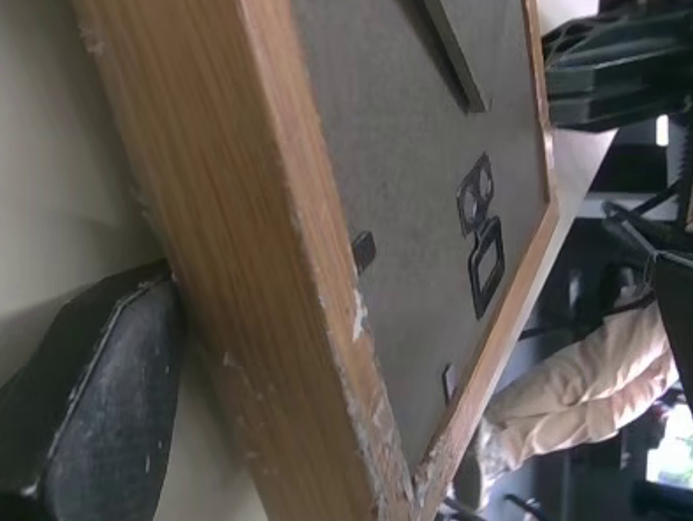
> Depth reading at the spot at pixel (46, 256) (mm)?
The spot at pixel (46, 256) lies at roughly 83 mm from the camera.
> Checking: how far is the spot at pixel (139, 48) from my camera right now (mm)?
The estimated depth of the spot at pixel (139, 48) from the camera is 71 mm.
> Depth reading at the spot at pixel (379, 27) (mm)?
From the viewpoint of this photo, the spot at pixel (379, 27) is 104 mm away.
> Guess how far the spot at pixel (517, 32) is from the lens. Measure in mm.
The range from the camera to the spot at pixel (517, 32) is 173 mm.
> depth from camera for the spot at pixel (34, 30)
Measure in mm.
Seen from the camera, the spot at pixel (34, 30) lies at a depth of 79 mm.
